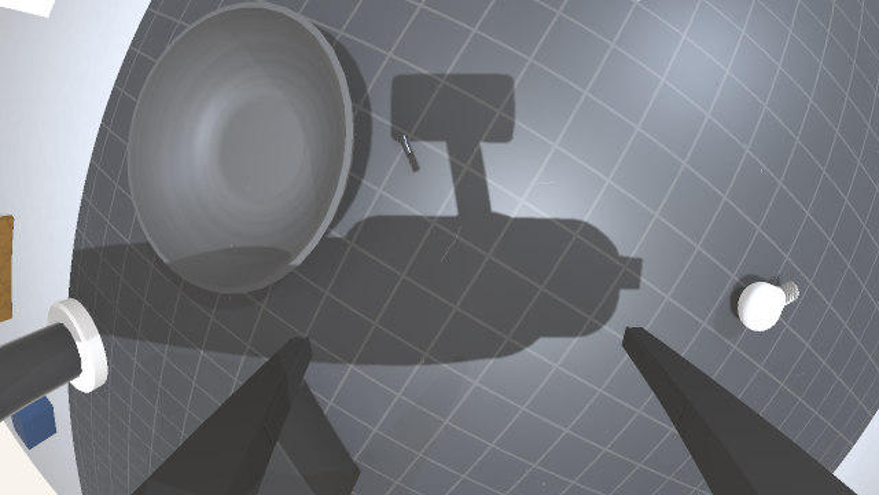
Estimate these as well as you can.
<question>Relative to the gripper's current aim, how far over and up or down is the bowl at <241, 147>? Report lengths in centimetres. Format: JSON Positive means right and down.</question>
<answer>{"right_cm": -12.0, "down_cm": -4.9}</answer>
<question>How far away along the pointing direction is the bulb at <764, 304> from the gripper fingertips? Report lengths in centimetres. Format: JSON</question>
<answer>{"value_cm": 3.6}</answer>
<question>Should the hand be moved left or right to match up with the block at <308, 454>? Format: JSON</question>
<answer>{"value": "left"}</answer>
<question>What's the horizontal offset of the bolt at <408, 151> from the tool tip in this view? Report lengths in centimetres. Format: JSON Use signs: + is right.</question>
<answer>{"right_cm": -2.3}</answer>
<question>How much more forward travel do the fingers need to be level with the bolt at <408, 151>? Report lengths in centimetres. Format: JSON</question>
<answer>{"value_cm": 9.5}</answer>
